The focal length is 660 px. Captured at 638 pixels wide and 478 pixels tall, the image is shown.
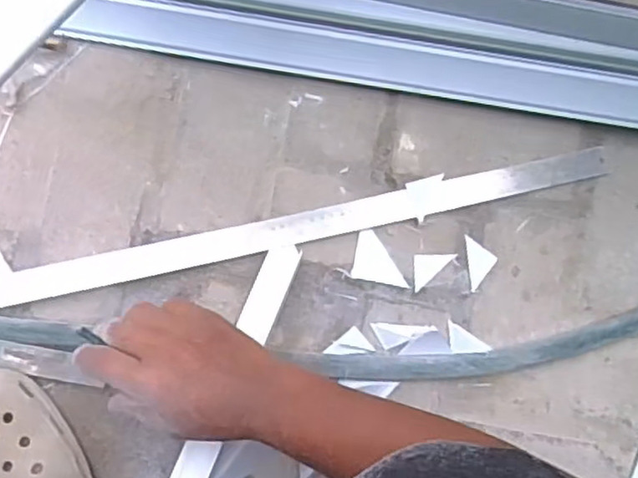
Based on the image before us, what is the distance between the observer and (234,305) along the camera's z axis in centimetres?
62.4

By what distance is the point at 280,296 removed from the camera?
63.0 centimetres

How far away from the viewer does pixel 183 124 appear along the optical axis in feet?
2.109

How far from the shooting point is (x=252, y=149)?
64.7 centimetres

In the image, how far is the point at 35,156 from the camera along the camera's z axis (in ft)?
2.010

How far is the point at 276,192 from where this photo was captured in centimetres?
64.7

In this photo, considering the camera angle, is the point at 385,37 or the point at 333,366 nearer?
the point at 333,366

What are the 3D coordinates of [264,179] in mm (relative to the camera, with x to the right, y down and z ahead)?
(-53, -59, 647)

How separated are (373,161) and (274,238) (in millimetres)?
125

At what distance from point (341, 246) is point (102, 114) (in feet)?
0.868

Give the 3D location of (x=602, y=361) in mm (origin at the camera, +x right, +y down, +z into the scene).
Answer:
(275, 119, 663)

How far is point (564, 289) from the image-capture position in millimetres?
669

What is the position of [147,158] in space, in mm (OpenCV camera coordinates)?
(-168, -79, 641)

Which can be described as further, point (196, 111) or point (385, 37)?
point (385, 37)

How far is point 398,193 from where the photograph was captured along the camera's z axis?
0.661 m

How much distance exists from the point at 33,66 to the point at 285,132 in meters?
0.243

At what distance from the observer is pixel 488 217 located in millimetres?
669

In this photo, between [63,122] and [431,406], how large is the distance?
443 millimetres

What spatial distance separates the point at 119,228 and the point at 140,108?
4.70 inches

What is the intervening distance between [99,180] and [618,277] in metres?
0.522

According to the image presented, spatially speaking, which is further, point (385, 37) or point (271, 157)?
point (385, 37)
